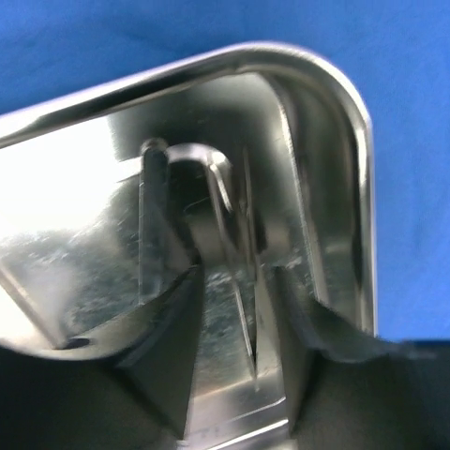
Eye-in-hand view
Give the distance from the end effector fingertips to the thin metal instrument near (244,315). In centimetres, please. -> Around 3.2 centimetres, I'd say.
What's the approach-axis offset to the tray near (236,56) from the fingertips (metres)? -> Looks like 0.025 metres.
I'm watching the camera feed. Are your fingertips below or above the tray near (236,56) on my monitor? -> In the image, the fingertips are below the tray near (236,56).
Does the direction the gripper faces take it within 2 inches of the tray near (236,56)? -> No.
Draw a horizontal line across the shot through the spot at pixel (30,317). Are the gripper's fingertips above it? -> Yes.
